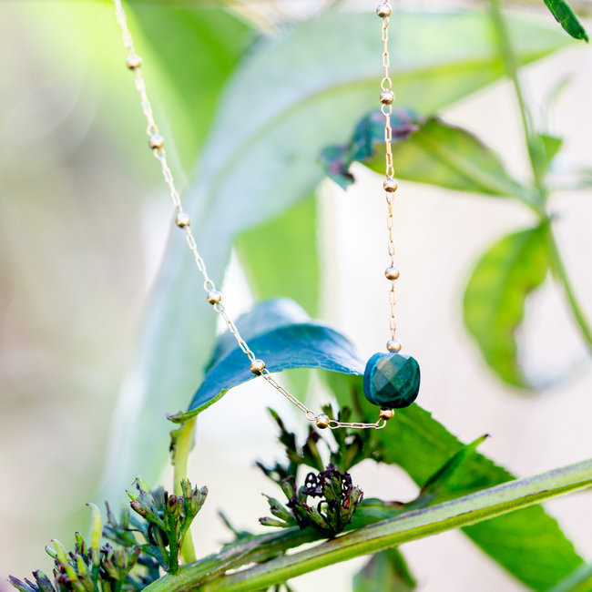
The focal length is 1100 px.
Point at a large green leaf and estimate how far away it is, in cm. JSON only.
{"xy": [284, 175], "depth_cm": 24.7}
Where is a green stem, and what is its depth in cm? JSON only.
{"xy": [181, 474], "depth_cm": 17.6}
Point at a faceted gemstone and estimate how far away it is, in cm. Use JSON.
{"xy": [392, 380], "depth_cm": 17.9}
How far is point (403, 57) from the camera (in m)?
0.25
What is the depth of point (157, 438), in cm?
23.6
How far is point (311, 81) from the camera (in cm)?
25.1
